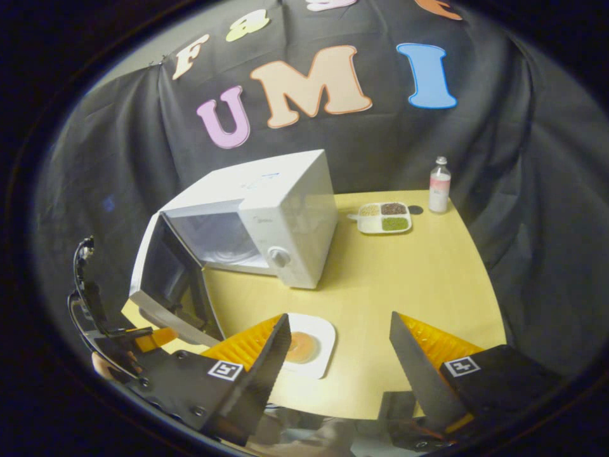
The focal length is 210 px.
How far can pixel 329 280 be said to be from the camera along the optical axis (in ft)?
1.492

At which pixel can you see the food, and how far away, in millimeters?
(302, 344), 313 millimeters

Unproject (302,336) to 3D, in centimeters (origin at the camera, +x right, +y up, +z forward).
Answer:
(-1.2, -22.9, 33.4)

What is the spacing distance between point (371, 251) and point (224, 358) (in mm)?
462

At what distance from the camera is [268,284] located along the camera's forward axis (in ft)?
1.656

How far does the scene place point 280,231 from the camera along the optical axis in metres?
0.333

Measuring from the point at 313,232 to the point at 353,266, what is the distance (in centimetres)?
14.0

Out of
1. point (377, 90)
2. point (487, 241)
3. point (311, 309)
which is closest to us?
point (311, 309)

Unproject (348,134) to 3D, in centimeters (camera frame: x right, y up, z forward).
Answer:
(13.2, 35.0, 59.0)

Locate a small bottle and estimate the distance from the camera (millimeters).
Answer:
(439, 184), 462 millimeters

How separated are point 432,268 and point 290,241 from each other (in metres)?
0.320

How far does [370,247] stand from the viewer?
50.1cm

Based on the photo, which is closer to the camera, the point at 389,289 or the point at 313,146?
the point at 389,289

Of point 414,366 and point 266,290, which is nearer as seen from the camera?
point 414,366

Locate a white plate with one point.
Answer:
(322, 362)

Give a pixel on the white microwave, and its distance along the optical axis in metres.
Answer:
(287, 209), 0.322 metres

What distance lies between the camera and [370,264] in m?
0.453

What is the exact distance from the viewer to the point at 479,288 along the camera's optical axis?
0.286 m

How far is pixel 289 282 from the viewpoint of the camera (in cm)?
44.5

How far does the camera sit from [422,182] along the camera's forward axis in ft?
2.023

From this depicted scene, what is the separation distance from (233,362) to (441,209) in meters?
0.633
